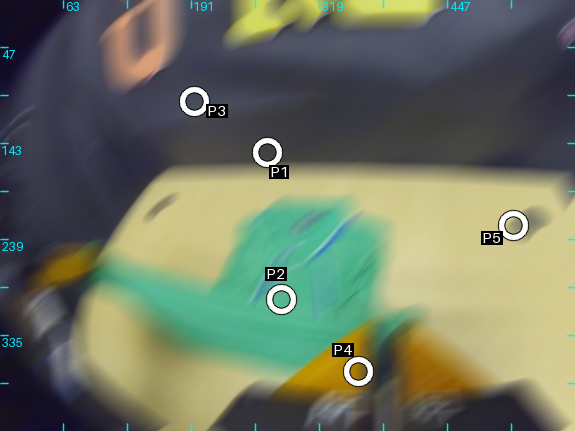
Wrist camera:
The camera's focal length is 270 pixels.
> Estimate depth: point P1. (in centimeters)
approximately 58.9 cm
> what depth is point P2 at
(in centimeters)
approximately 38.5 cm
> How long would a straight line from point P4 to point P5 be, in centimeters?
approximately 44.3 cm
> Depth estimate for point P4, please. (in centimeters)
approximately 8.8 cm
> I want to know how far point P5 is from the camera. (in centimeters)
approximately 33.9 cm
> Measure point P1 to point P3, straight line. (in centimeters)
approximately 22.3 cm
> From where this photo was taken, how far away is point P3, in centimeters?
approximately 52.3 cm
